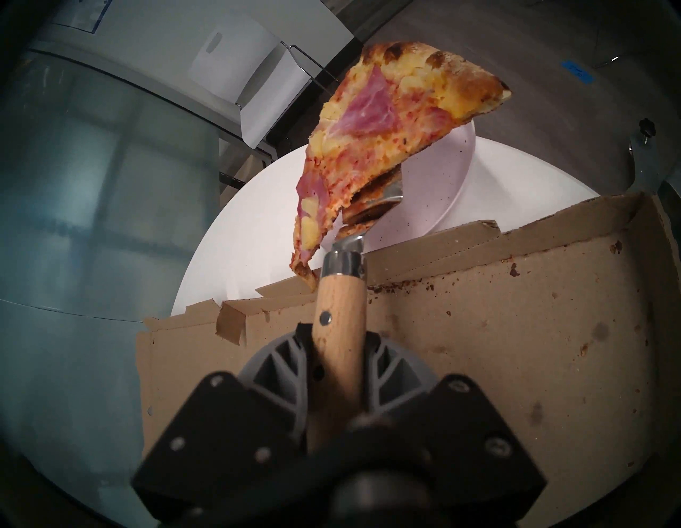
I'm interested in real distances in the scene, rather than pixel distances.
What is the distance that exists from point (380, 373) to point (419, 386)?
0.01 m

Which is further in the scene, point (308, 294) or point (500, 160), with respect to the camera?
point (308, 294)

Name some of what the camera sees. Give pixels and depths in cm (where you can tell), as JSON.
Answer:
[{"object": "plate", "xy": [442, 177], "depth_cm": 20.6}, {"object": "slice", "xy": [372, 122]}]

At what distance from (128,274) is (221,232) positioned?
0.56 metres

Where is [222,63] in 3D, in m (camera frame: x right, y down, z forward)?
(-0.614, -1.046, 1.190)

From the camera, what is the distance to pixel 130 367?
643 mm

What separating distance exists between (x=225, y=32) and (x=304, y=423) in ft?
5.47

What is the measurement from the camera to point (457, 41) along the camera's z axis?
102.9 cm

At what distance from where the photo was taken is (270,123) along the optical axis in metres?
1.22

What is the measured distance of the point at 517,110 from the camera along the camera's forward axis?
0.82 meters

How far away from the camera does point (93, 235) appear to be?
72.1 centimetres

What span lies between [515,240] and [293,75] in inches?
50.96

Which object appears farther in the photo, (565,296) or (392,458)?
(565,296)

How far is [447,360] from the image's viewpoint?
178mm

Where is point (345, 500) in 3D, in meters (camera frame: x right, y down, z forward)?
(0.001, 0.045, 0.042)

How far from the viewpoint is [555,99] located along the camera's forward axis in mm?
732

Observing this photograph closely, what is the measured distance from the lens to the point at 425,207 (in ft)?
0.69

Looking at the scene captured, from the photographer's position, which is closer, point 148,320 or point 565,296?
point 565,296
